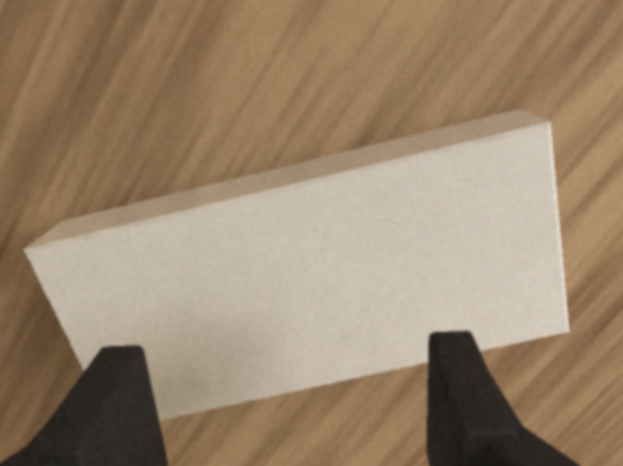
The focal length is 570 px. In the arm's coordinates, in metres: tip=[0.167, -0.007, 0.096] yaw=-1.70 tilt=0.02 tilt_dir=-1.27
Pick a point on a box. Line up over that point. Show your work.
Box: at (319, 265)
Where the gripper would land: (299, 314)
Offset right in the picture ~ 0.005 m
Offset up in the picture ~ 0.011 m
Picture right, in the arm's axes = (cos(yaw), sin(yaw)) = (cos(-1.70), sin(-1.70)) = (-0.129, -0.992)
Picture up, in the arm's axes = (-sin(yaw), cos(yaw)) = (0.992, -0.129)
Move = offset right * picture right + offset up * picture up = 0.005 * (-0.129, -0.992) + 0.011 * (0.992, -0.129) = (0.010, -0.006) m
Target = tip + move = (0.167, -0.007) + (0.010, -0.006) = (0.177, -0.013) m
Distance to move = sqrt(0.010**2 + (-0.006)**2) = 0.012 m
Lined up before moving (within 0.02 m)? 0.012 < 0.02, so yes
